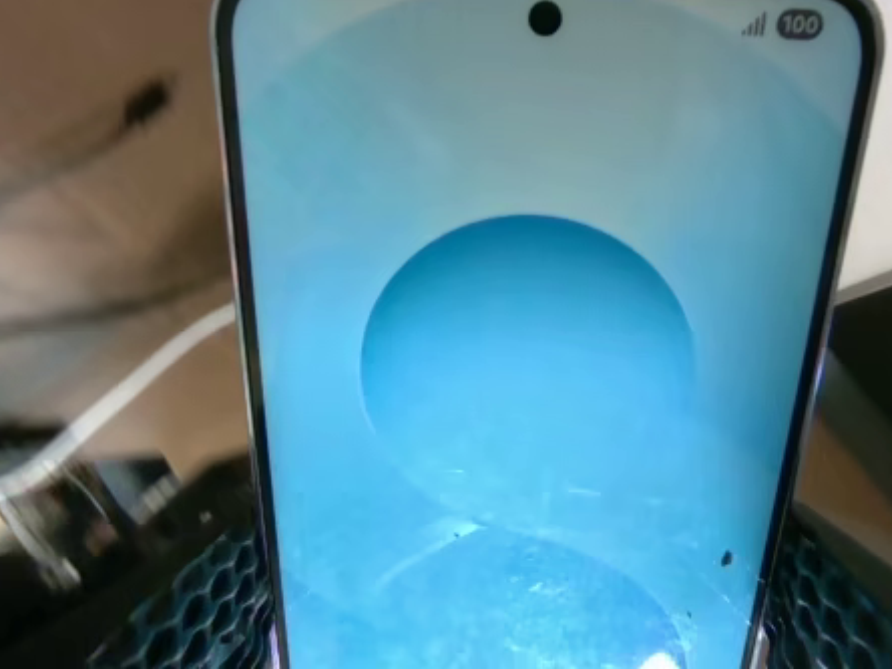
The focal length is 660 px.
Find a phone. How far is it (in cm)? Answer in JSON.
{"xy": [541, 139], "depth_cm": 7.0}
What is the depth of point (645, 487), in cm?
8.2
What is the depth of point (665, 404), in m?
0.08
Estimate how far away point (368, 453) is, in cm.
8.2
